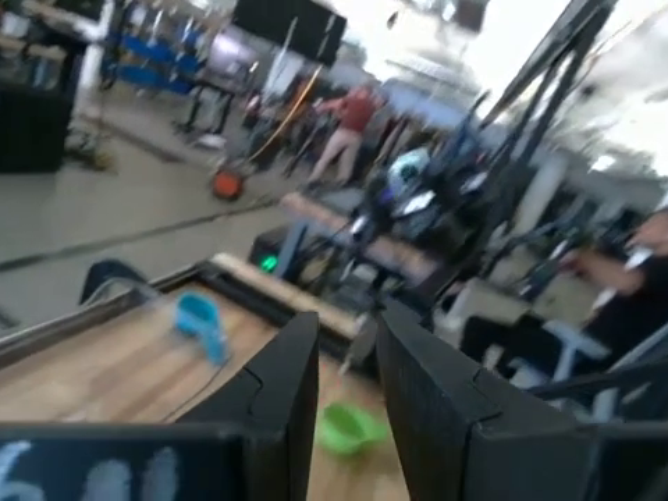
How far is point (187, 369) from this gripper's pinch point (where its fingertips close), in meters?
0.521

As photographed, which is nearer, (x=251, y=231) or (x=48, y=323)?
(x=48, y=323)

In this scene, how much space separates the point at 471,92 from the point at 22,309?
4083mm

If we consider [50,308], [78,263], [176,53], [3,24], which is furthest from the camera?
[176,53]

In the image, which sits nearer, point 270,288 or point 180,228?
point 270,288

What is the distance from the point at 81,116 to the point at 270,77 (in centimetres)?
183.6

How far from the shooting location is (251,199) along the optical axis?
4300 millimetres

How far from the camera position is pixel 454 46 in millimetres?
4319

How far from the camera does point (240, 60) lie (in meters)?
4.521

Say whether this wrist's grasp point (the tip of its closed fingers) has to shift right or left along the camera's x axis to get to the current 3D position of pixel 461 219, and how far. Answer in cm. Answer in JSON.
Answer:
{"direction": "right", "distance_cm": 15.4}

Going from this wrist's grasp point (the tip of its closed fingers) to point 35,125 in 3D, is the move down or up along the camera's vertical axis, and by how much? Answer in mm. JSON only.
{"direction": "up", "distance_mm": 850}

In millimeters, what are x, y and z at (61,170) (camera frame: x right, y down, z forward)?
(-2060, -605, 3296)

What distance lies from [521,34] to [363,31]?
1.457 meters

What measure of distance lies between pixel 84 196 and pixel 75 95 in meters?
0.845

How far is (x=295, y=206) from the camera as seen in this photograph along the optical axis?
185.1cm

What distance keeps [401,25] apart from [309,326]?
486.9 cm

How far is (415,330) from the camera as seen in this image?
9.5 cm

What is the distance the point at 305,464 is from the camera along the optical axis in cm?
7.3

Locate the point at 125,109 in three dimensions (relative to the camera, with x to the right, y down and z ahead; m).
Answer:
(-2.339, -1.584, 4.939)

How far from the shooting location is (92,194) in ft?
10.193

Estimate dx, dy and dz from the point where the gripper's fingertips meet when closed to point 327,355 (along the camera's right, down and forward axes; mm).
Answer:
(-16, 156, 647)

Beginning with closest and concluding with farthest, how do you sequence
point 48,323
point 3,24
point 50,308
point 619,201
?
point 48,323 → point 50,308 → point 3,24 → point 619,201

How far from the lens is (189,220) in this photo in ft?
11.087

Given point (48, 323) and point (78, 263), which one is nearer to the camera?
point (48, 323)

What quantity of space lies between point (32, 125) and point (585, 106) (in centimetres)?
446.6

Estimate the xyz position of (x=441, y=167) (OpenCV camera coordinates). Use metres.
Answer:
(0.130, -0.100, 0.555)

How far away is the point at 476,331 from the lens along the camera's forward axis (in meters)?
2.079
